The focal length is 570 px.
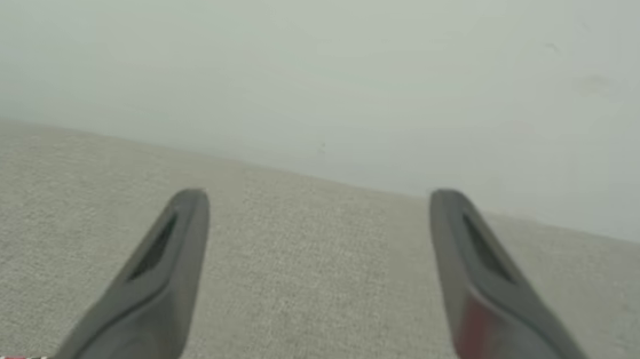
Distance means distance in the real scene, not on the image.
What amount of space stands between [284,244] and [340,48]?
1.012ft

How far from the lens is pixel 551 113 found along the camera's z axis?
57.9 cm

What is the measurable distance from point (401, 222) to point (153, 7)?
41.0 centimetres

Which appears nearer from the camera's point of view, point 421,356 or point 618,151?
point 421,356

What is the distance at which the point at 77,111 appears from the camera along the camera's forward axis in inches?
28.70

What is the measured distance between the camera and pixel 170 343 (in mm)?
86

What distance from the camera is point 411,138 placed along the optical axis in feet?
2.068

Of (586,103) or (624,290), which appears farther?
(586,103)

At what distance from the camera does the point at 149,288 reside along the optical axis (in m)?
0.084

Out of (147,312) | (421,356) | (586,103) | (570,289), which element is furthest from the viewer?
(586,103)

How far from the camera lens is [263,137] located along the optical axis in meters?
0.676

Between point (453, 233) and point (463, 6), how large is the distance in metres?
0.511

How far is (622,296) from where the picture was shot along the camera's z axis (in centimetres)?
35.1

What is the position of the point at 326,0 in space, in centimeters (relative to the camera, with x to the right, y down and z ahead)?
(0.6, -18.9, 58.6)

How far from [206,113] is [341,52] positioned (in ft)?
0.618

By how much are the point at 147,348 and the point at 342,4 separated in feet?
1.791

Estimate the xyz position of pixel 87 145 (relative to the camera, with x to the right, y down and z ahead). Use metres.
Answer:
(-0.203, -0.030, 0.482)

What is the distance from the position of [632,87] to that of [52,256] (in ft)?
1.746

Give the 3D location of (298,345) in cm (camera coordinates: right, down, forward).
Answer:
(-1.1, 8.4, 28.2)

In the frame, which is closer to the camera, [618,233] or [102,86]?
[618,233]

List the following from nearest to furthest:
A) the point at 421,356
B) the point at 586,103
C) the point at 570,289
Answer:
the point at 421,356, the point at 570,289, the point at 586,103

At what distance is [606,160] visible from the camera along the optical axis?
58.5 centimetres

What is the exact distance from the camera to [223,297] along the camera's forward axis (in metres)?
0.308
